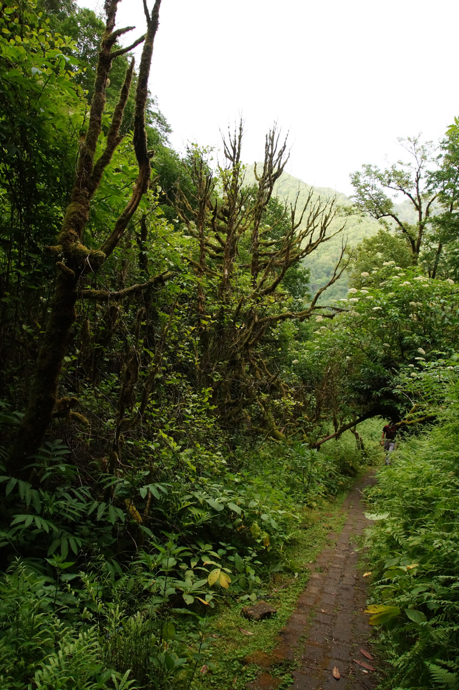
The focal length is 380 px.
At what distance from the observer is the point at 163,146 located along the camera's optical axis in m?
15.5

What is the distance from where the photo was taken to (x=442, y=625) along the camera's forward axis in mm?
2396

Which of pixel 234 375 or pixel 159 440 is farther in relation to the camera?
pixel 234 375

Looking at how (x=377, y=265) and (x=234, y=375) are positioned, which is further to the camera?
(x=377, y=265)

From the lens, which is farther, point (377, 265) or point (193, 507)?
point (377, 265)

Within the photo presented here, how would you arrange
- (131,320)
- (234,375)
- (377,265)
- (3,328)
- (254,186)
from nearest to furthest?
1. (3,328)
2. (131,320)
3. (234,375)
4. (254,186)
5. (377,265)

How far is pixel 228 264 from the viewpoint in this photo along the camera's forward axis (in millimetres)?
8094

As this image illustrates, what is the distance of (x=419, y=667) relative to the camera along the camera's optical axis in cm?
237

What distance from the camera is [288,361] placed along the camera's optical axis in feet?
37.6

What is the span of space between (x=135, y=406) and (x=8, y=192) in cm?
227

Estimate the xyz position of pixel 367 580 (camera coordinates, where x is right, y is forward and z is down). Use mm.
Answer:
(1542, 4262, 2620)

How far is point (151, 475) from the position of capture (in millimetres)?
3684

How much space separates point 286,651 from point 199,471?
2.10m

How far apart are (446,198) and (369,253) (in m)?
7.04

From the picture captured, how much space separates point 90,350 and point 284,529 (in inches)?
133

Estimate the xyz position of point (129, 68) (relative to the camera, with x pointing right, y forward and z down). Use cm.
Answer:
(-91, 348, -251)

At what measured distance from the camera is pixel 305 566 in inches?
181

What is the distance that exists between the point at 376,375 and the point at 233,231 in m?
4.91

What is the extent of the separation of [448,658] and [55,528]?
2.55 m

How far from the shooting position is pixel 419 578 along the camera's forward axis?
2.92 meters

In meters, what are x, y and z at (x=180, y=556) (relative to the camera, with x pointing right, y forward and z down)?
(-0.46, 3.57, 1.97)

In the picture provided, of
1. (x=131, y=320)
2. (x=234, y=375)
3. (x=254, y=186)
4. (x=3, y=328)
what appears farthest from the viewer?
(x=254, y=186)

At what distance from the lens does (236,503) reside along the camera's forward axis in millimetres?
4340
